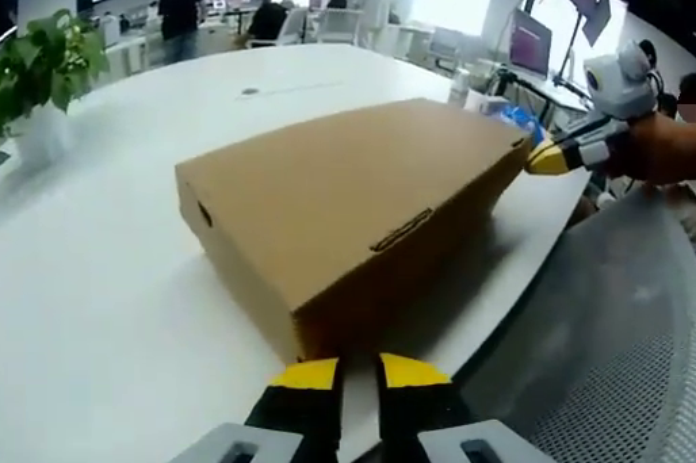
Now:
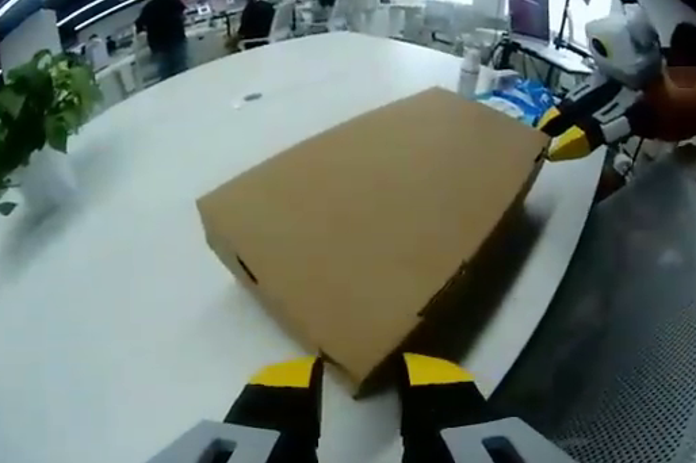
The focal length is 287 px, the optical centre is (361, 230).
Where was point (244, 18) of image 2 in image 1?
[256, 18]
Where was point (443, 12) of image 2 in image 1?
[450, 41]
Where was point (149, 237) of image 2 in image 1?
[130, 201]
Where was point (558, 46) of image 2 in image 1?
[556, 84]
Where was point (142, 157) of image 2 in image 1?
[137, 131]
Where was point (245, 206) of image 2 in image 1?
[220, 168]
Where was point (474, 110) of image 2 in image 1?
[452, 114]
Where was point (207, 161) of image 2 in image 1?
[196, 142]
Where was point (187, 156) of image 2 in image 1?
[178, 135]
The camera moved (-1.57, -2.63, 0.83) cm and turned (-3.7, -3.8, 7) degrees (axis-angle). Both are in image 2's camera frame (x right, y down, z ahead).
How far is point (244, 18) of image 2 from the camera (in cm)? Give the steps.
In image 1: (256, 18)
Lens distortion: too large to triangulate
Depth by eye ≈ 190.3 cm
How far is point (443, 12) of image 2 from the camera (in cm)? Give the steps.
In image 1: (450, 41)
Lens distortion: too large to triangulate
Depth by eye ≈ 331.4 cm
